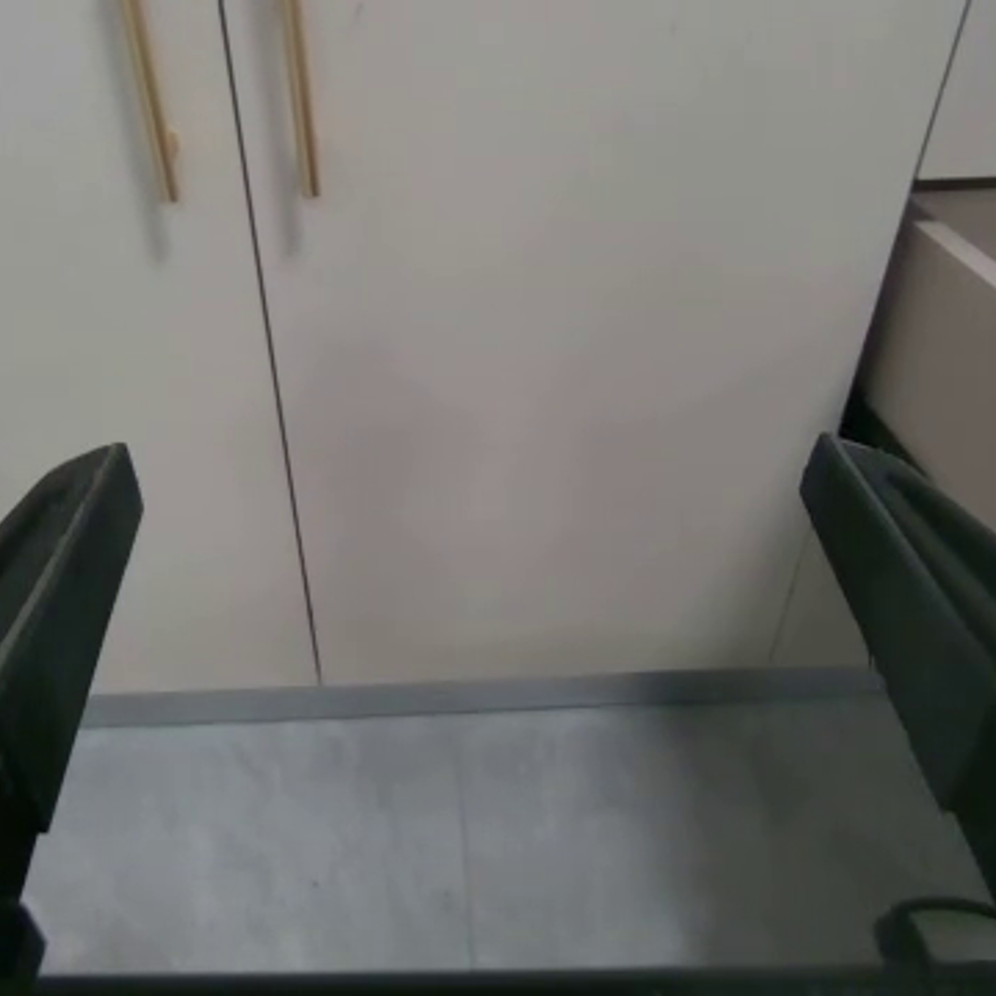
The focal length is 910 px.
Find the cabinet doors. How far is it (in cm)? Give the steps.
Position in the image: (493, 330)
Opposite edges: (275, 341), (859, 341)
Size in pixels = 859 - 275 = 584 px
Actual size ≈ 40.4 cm
Depth = focal length × actual size / size in pixels = 910 × 40.4 / 584 = 63.0 cm
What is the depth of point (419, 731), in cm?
92.1
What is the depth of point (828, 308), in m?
0.61
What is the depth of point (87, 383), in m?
0.63
